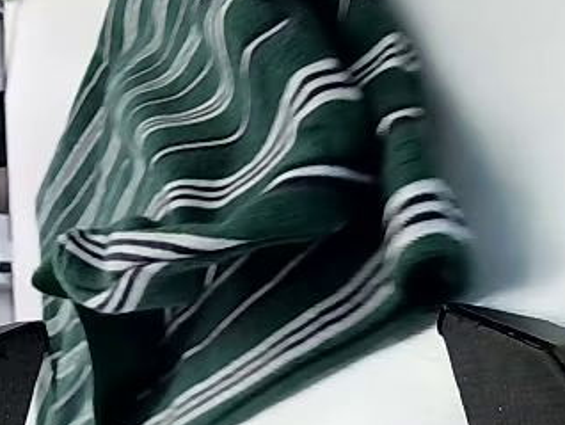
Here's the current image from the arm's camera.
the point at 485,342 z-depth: 82 mm.
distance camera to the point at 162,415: 206 mm.
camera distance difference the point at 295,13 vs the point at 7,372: 68 mm.
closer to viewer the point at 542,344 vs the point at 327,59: The point at 542,344.
